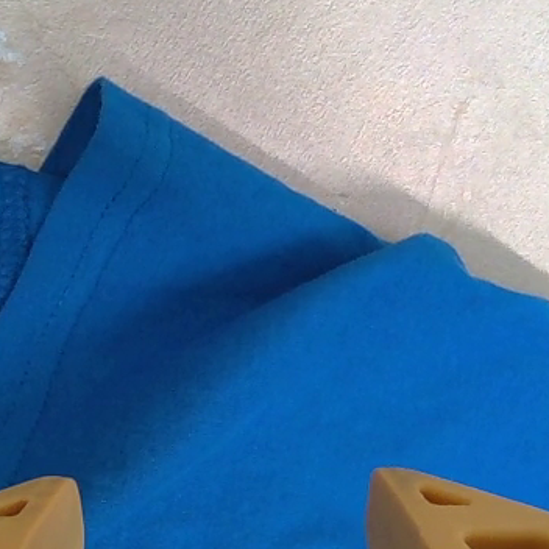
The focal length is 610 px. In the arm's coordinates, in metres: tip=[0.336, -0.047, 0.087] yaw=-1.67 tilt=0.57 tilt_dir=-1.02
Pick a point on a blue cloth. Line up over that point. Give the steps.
Blue cloth: pixel (134, 318)
Where the gripper would land: (97, 384)
Offset right in the image ≈ 0.009 m
Offset up in the image ≈ 0.016 m
Image right, in the arm's axes = (cos(yaw), sin(yaw)) = (cos(-1.67), sin(-1.67)) = (-0.099, -0.995)
Image up, in the arm's axes = (-sin(yaw), cos(yaw)) = (0.995, -0.099)
Move = offset right * image right + offset up * image up = 0.009 * (-0.099, -0.995) + 0.016 * (0.995, -0.099) = (0.015, -0.011) m
Target = tip + move = (0.336, -0.047) + (0.015, -0.011) = (0.351, -0.058) m
Distance to move = sqrt(0.015^2 + (-0.011)^2) = 0.019 m
Already lined up (within 0.02 m)? 0.019 < 0.02, so yes
